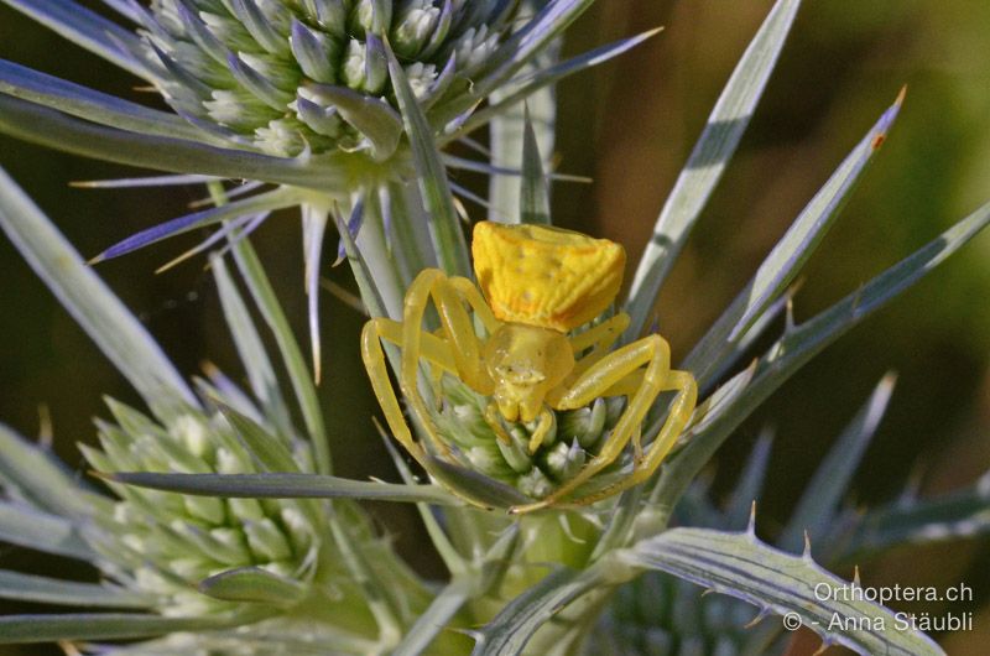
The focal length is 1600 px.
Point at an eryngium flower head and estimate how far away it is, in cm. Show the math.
Pixel: (194, 522)
Edge pixels: (81, 446), (303, 592)
Apparent size = √((303 − 81)² + (592 − 446)²) = 266 px
Physical size ≈ 1.3 cm
Depth = focal length × physical size ÷ apparent size = 1600 × 1.3 ÷ 266 = 7.8 cm
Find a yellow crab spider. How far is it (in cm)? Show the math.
Pixel: (532, 348)
Edge pixels: (374, 318), (693, 405)
Apparent size = √((693 − 374)² + (405 − 318)²) = 331 px
Physical size ≈ 1.4 cm
Depth = focal length × physical size ÷ apparent size = 1600 × 1.4 ÷ 331 = 6.8 cm
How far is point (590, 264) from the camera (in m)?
0.07
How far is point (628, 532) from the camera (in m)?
0.07
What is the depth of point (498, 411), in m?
0.07
